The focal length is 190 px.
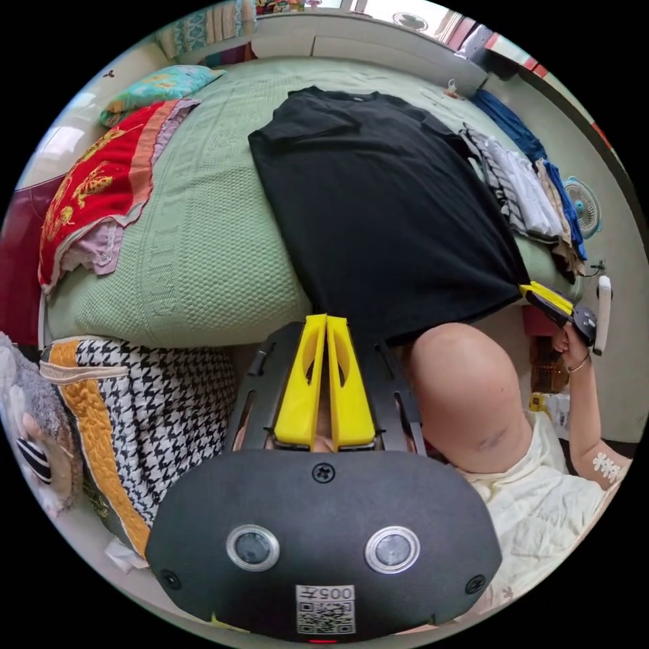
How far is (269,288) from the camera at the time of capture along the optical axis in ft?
0.82

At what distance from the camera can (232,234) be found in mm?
241

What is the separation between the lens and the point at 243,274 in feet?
0.80

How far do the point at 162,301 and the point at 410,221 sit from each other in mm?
409

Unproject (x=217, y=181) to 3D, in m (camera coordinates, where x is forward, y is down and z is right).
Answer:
(0.238, -0.257, -0.190)

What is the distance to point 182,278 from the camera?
225 millimetres

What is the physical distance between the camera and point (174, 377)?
31.6 centimetres

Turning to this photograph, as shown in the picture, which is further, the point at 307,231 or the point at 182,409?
the point at 182,409

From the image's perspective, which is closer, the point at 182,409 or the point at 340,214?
the point at 340,214

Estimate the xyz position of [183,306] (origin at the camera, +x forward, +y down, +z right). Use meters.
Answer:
(0.230, -0.033, -0.209)

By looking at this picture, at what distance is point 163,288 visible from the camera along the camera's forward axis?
0.22 metres

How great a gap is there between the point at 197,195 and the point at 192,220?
56 millimetres

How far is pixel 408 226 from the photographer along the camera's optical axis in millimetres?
261

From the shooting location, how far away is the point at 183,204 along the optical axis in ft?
0.75

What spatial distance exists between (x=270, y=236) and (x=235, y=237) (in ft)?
0.18

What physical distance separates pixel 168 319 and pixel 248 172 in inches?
10.71

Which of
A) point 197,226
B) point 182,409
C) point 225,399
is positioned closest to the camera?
point 197,226
